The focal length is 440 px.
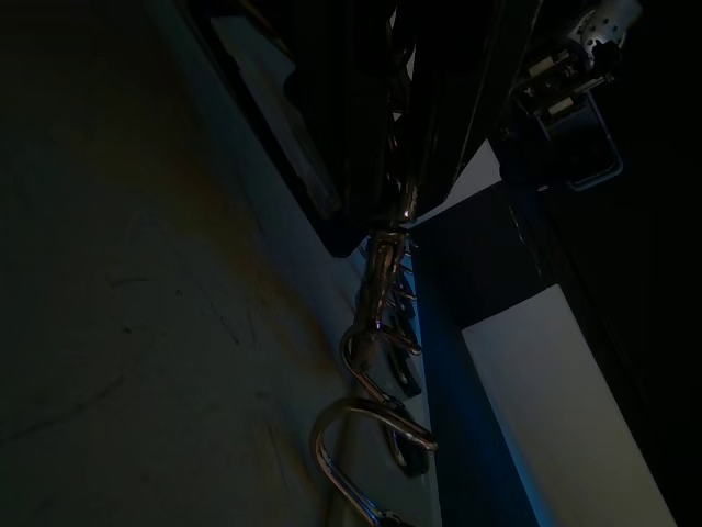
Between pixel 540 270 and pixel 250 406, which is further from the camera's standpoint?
pixel 540 270

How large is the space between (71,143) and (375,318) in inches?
2.62

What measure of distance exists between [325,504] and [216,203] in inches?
2.50

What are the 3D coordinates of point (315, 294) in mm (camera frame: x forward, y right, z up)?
(120, -10, -7)

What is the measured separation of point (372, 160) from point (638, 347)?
0.96 m

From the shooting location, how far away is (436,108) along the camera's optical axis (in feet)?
0.22

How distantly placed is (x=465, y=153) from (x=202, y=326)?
2.11 inches

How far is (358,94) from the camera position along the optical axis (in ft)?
0.22

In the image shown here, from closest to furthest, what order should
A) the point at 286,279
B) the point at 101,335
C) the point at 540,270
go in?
1. the point at 101,335
2. the point at 286,279
3. the point at 540,270

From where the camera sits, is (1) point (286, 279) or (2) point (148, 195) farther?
(1) point (286, 279)

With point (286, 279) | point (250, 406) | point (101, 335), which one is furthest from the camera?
point (286, 279)

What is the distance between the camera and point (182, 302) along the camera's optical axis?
7.0cm

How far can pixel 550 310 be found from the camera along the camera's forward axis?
869 millimetres

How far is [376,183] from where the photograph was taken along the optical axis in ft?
0.28

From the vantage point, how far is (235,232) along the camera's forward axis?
95 mm

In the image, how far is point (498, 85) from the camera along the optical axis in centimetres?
6.5

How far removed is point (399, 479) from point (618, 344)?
0.91m

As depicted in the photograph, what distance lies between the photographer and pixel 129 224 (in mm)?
67

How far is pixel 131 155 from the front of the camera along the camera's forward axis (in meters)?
0.07

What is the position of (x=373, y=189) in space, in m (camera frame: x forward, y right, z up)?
(0.085, 0.004, 0.016)

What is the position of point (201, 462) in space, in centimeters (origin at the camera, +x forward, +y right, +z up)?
(5.8, -2.0, -2.6)

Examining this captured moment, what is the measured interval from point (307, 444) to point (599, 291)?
90.2 cm

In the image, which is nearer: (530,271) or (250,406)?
(250,406)
